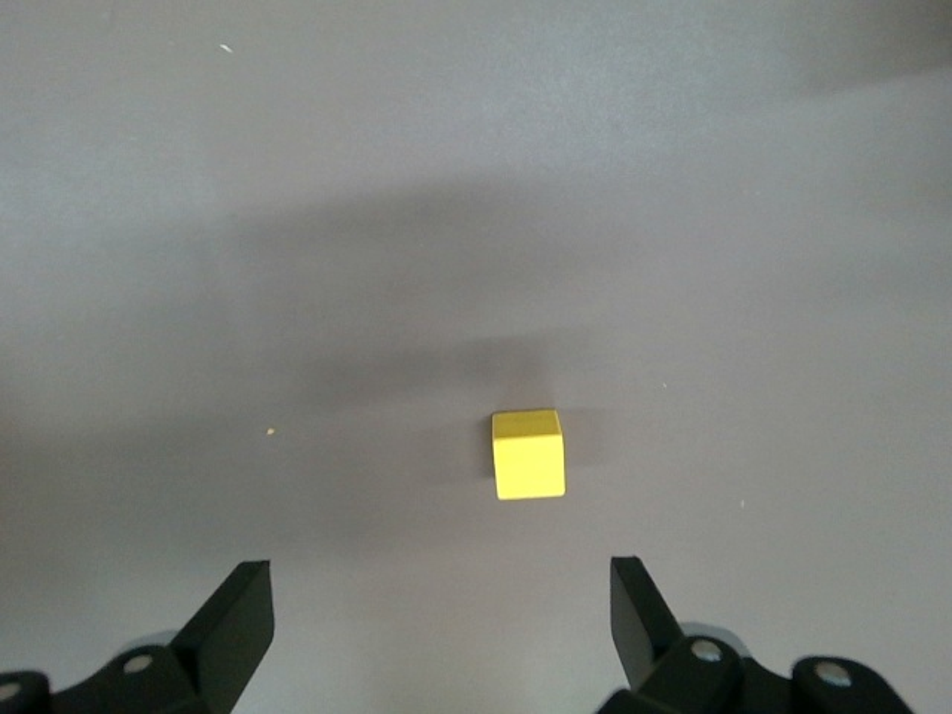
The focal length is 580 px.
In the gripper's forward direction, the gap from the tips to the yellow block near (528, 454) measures 24.4 cm.
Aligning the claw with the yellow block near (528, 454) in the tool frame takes 4.8 cm to the right and 3.6 cm down.
